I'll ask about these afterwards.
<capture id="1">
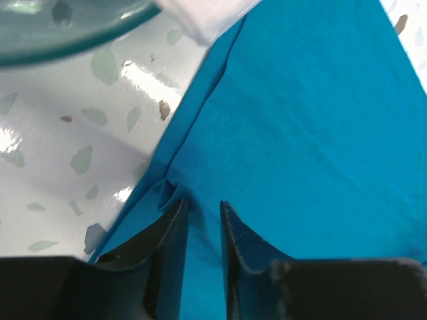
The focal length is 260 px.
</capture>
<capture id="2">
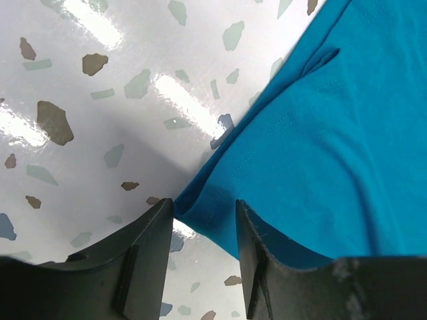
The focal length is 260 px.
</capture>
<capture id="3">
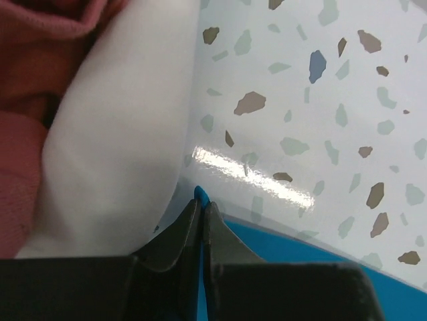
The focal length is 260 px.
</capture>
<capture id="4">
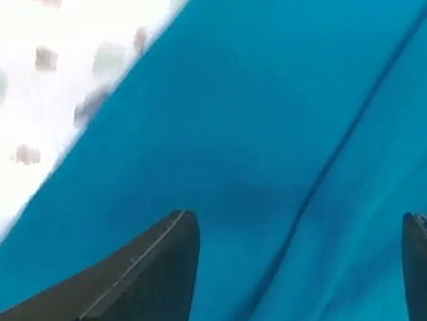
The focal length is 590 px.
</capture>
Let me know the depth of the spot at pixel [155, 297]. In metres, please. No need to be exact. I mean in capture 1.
0.07

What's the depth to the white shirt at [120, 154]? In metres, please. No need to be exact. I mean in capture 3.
0.07

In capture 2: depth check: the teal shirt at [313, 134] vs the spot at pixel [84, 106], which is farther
teal shirt at [313, 134]

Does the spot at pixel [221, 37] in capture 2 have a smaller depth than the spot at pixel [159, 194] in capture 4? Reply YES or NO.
YES

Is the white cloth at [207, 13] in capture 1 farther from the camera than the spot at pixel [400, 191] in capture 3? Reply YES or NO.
NO

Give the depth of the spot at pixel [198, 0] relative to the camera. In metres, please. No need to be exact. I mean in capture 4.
0.19

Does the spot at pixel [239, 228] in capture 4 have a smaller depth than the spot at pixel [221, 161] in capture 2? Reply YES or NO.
NO

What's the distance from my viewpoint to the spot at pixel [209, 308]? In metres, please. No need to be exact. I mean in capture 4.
0.22

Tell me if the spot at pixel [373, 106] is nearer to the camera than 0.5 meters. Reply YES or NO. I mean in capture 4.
YES

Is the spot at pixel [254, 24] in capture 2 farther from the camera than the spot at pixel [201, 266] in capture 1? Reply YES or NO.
NO

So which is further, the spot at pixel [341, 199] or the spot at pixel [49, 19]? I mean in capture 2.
spot at pixel [341, 199]

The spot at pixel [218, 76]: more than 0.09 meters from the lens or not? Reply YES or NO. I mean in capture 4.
YES

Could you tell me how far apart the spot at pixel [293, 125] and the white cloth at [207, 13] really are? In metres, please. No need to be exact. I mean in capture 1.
0.15

